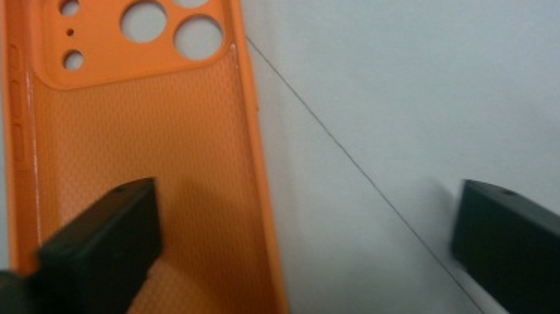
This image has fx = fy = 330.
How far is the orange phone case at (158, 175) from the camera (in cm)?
9.9
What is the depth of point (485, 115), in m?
0.104
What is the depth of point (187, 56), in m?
0.111
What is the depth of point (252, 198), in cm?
10.1
